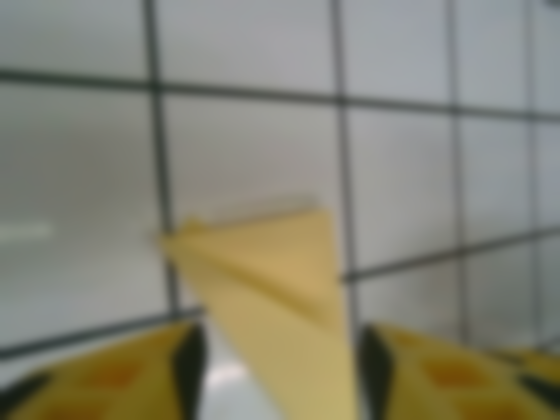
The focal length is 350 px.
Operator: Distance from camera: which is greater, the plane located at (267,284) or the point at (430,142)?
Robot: The point at (430,142)
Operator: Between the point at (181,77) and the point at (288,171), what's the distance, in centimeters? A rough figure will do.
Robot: 7 cm
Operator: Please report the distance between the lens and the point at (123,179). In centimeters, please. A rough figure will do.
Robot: 14 cm
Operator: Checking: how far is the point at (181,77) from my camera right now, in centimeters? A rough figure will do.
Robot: 15 cm
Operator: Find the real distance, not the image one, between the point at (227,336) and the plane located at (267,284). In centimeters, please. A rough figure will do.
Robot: 3 cm
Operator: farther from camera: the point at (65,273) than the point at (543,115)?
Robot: No
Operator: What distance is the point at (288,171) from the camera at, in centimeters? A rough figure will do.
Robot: 18 cm
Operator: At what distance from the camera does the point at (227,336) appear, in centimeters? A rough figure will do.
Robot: 16 cm
